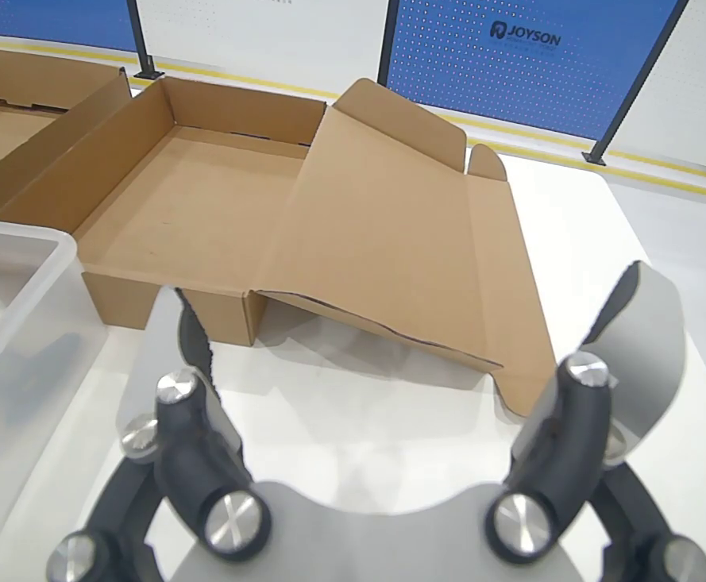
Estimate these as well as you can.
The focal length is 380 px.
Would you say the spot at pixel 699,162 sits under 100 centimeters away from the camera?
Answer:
nope
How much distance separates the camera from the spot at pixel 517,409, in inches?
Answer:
around 11.3 inches
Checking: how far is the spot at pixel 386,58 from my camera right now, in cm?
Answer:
around 211.6 centimeters
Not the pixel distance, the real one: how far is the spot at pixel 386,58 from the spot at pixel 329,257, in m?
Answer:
around 2.254 meters
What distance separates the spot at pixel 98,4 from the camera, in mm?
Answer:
around 2115 millimeters
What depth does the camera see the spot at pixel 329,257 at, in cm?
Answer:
around 30.9 centimeters
